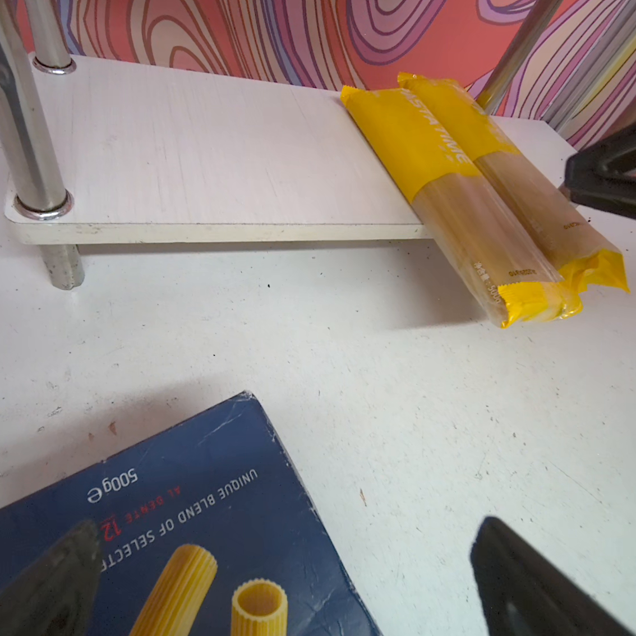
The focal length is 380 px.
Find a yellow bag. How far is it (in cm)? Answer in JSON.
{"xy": [589, 262], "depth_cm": 29.3}
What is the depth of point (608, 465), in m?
0.309
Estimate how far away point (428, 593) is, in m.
0.224
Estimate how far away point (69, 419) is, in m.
0.228
